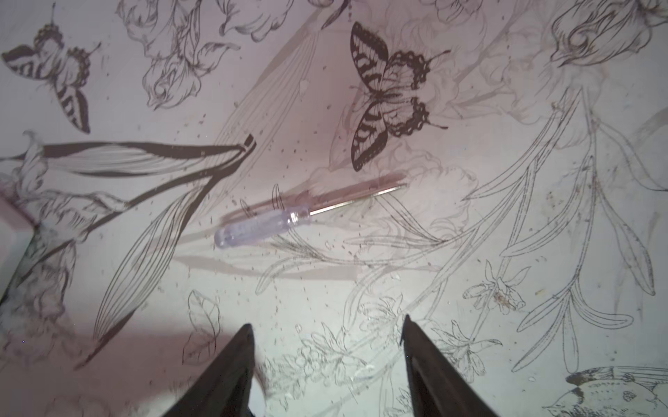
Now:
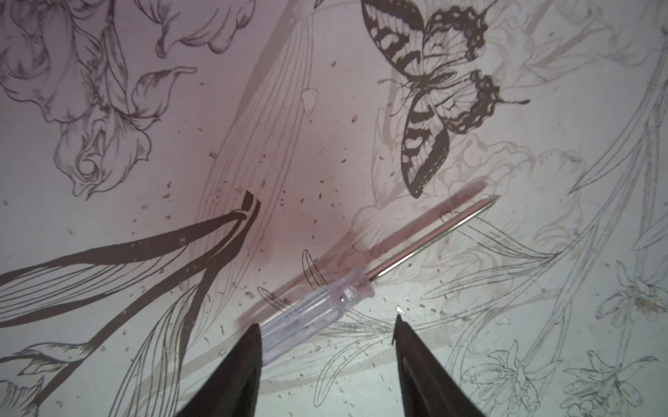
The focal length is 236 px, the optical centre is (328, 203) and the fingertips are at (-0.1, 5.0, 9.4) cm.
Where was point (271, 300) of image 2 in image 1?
[247, 211]
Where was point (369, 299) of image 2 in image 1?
[307, 227]
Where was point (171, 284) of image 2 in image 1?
[188, 179]
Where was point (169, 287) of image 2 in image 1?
[187, 181]
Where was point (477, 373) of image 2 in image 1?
[370, 308]
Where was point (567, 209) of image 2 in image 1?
[458, 211]
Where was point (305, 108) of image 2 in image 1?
[299, 91]
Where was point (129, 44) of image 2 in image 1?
[204, 21]
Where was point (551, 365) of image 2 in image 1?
[423, 321]
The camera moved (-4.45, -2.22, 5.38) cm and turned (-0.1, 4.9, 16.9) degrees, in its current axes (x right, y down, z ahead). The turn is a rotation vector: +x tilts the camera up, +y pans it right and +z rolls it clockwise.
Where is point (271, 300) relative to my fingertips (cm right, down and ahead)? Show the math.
Match in image 1: (247, 211)
Lens distortion: small, but non-square pixels can throw off triangulation
Depth by eye: about 12.4 cm
Right of the camera: about -3.0 cm
Down from the camera: about 4.8 cm
From the fingertips = (right, down, depth) - fingertips = (-3.0, 4.8, 12.4) - (-0.1, 5.0, 9.4) = (-2.9, -0.2, 3.0) cm
If I closed now, would that point be between the fingertips? no
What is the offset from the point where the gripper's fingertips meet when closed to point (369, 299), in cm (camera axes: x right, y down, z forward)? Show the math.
Match in image 1: (307, 227)
Lens distortion: small
With the camera's turn undone = (307, 227) rotated by (0.1, -4.9, -16.9) degrees = (295, 235)
Parallax in x = 295 - 369 = -74 px
Pixels from centre = 295 - 328 = -33 px
Depth = (focal length * move right - pixels from centre * move ahead) / parallax = (236 * (-4.45) - (-33) * 5.38) / (-74) = (-1050.2 - (-177.54)) / (-74) = -872.66 / (-74) = 11.8 cm
Right of the camera: about 2.1 cm
Down from the camera: about 4.5 cm
From the fingertips = (right, down, depth) - fingertips = (2.1, 4.5, 11.8) - (-0.1, 5.0, 9.4) = (2.2, -0.5, 2.4) cm
If I closed now, would that point be between the fingertips? no
